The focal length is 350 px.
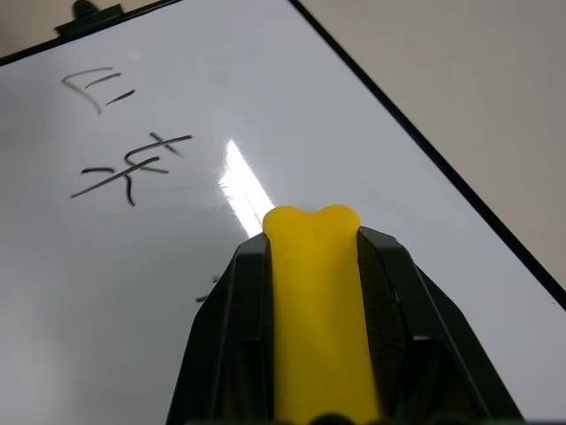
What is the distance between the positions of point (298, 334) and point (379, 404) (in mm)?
22

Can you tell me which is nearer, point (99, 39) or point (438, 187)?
point (438, 187)

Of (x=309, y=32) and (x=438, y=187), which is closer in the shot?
(x=438, y=187)

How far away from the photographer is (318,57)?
16.4cm

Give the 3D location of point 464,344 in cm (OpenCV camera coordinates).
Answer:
(3.3, 2.4, 6.2)

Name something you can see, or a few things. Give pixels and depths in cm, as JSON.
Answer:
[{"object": "small bright yellow block eraser", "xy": [317, 300], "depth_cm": 8.6}]

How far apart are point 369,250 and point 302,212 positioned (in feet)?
0.081

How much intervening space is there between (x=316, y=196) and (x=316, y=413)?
0.079 metres

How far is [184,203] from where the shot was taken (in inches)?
5.23

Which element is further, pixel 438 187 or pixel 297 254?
pixel 438 187

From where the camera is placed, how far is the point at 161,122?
0.485 ft

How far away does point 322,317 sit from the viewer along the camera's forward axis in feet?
0.273

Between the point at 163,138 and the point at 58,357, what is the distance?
8.7cm

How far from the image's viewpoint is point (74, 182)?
13.7 centimetres

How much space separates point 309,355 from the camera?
0.078 m

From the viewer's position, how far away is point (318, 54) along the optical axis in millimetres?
165

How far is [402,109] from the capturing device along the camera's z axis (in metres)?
0.164

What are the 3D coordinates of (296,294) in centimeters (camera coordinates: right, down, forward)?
(0.5, 2.0, 8.7)
